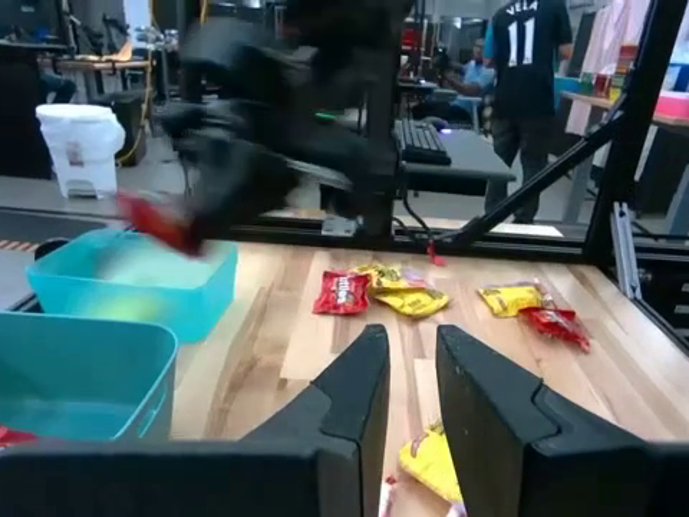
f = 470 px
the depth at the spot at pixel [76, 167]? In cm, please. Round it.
I'd estimate 345 centimeters.
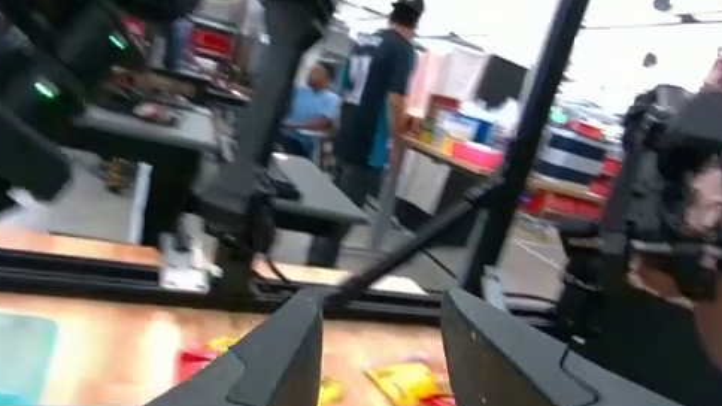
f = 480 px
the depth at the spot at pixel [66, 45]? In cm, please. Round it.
I'd estimate 30 centimeters.
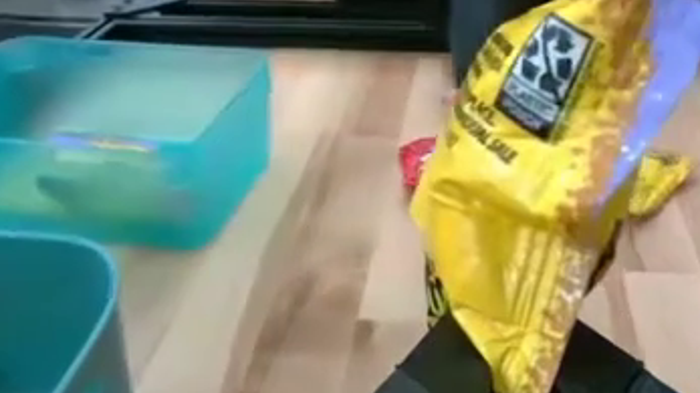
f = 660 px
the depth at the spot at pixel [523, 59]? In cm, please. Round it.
I'd estimate 9 centimeters.
